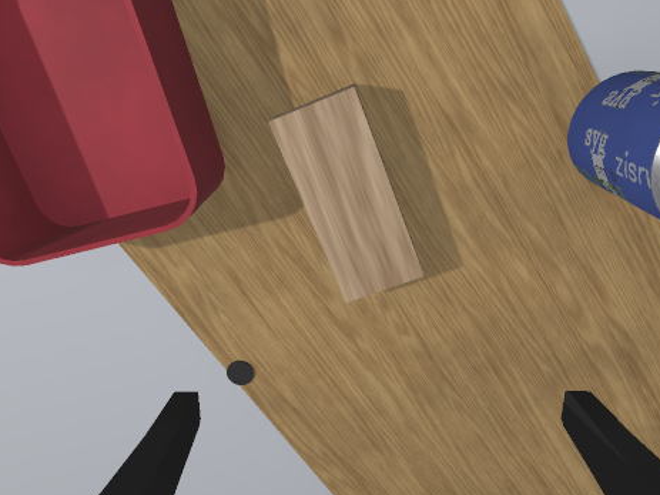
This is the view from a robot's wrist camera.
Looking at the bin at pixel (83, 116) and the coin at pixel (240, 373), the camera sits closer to the bin.
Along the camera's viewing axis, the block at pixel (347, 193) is 0.323 m out.
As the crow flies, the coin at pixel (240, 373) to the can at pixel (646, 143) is 0.313 m.
